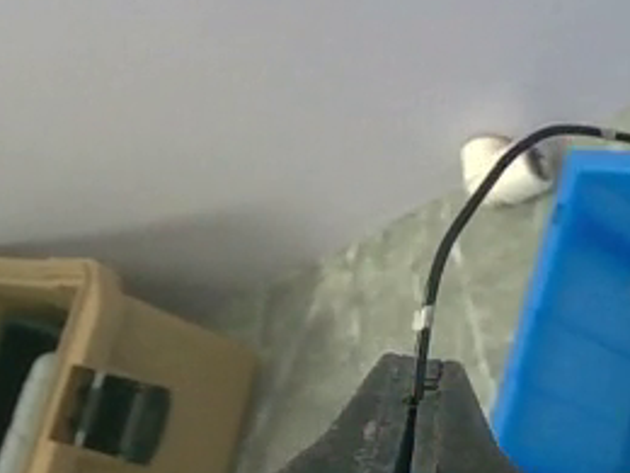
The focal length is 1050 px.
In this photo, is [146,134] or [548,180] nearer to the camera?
[548,180]

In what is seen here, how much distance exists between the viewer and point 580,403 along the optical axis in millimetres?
550

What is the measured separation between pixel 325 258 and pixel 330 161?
0.363 feet

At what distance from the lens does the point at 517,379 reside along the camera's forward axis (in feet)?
1.703

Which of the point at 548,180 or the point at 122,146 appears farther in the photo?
the point at 122,146

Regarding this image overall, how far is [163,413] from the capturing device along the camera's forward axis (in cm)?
69.9

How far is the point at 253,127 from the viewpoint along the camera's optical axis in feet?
2.365

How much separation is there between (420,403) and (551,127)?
0.592 m

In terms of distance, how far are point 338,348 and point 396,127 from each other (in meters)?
0.179

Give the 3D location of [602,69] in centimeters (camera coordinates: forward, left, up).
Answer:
(64.5, -18.1, 10.5)

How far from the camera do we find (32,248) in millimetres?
880

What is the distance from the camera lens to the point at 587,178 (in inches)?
21.14

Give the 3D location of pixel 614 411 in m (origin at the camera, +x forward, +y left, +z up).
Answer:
(0.569, -0.167, -0.097)

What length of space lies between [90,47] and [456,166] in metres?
0.258

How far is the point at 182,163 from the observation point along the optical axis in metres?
0.760

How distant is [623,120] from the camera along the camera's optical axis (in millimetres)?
670

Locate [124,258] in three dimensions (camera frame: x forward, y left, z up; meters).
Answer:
(0.882, 0.151, -0.018)

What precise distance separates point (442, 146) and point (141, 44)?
21.2cm

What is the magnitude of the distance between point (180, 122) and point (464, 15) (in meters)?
0.211

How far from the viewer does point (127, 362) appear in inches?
28.88
